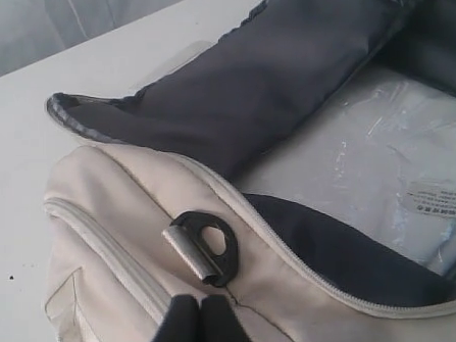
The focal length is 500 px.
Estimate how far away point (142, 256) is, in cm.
27.0
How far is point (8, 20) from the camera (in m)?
0.690
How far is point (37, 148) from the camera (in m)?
0.593
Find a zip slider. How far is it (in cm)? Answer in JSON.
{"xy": [215, 271], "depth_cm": 26.4}
